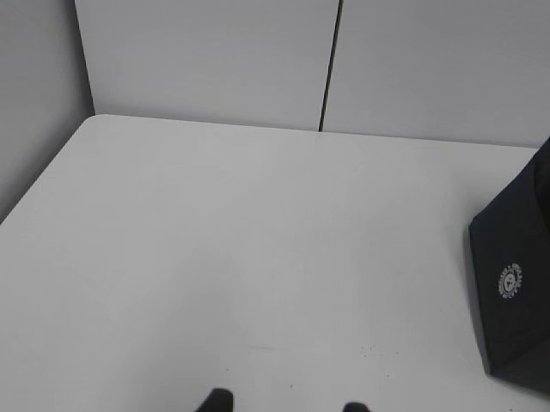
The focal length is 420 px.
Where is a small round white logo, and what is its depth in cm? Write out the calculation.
Position in the image: (510, 278)
Edges: (510, 264), (510, 297)
Span in pixels = 297 − 264 = 33 px
Real span ≈ 2.9 cm
Depth = focal length × real span / span in pixels = 420 × 2.9 / 33 = 36.9 cm
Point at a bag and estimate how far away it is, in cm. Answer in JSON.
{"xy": [509, 232], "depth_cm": 39.5}
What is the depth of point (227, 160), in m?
0.53
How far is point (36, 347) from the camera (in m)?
0.35
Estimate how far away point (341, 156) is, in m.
0.55
